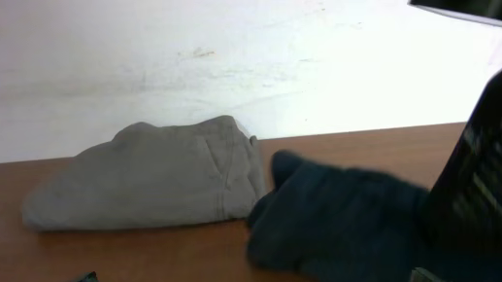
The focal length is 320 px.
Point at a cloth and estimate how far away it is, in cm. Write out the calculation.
Pixel: (172, 175)
Edge pixels: (44, 183), (261, 165)
Apparent size = sqrt((261 - 44)^2 + (183 - 165)^2) = 218 px
Physical size ≈ 31.3 cm
Depth = focal length * physical size / apparent size = 320 * 31.3 / 218 = 45.9 cm
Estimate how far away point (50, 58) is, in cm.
53.9
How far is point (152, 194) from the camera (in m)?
0.428
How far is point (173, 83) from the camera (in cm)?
57.2
